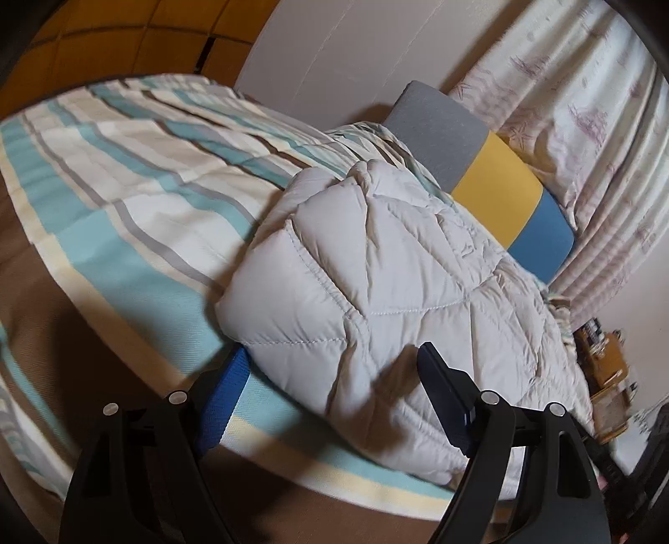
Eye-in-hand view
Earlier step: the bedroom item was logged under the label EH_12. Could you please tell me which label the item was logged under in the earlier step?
The item was logged under the label EH_12.
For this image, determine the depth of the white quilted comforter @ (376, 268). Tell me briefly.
12.8 centimetres.
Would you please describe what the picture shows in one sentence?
A two-fingered black gripper is positioned over a bed with striped bedding, on which a pale quilted item lies near a multicoloured cushion and a patterned curtain.
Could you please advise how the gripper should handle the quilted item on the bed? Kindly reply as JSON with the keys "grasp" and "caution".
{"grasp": "pinch a loose fold or edge of the fabric and lift slowly", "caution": "avoid snagging the stitching or also gripping the bedding underneath"}
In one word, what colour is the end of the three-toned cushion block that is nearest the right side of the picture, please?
Blue
